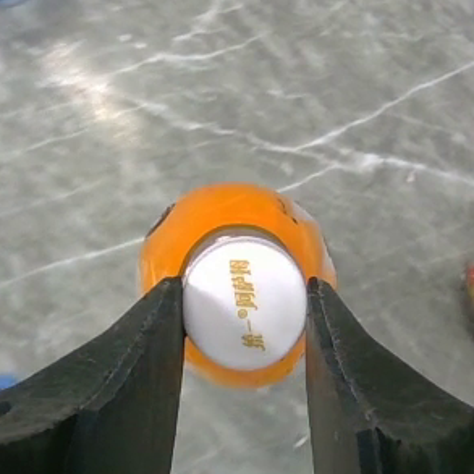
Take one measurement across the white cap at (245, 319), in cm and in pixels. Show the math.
Physical size ≈ 3.3 cm
Edge pixels: (245, 230), (245, 369)
Size in the image = 369 - 230 = 139 px
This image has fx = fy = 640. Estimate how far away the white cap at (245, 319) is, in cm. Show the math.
Distance = focal length * physical size / size in the image = 640 * 3.3 / 139 = 15.2 cm
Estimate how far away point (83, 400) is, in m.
0.08
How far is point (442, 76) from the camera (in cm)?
43.5
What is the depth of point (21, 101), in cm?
39.1
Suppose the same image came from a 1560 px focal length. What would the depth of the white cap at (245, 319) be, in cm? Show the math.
Distance = focal length * physical size / size in the image = 1560 * 3.3 / 139 = 37.0 cm
